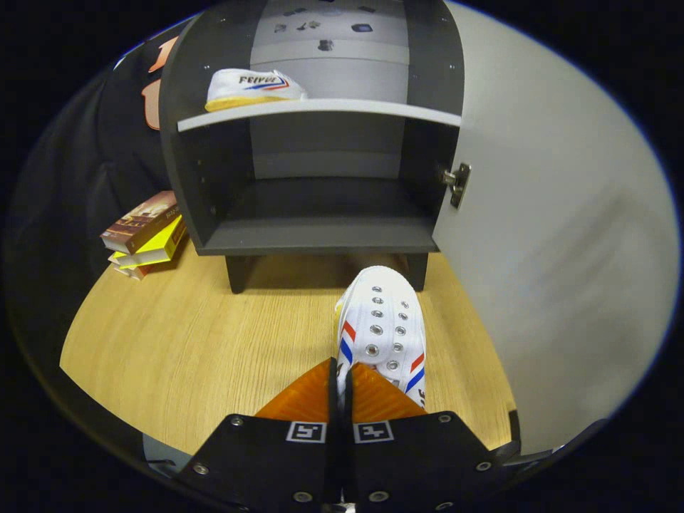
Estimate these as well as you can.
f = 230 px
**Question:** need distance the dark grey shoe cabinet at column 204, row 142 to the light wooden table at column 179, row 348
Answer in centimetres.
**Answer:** 35.6

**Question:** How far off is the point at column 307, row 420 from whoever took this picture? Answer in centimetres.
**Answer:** 7.3

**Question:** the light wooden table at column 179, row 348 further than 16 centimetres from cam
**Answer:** yes

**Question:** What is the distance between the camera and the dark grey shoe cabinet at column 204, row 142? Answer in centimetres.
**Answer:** 23.8

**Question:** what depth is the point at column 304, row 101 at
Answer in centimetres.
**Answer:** 17.6

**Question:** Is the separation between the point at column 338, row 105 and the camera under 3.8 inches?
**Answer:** no

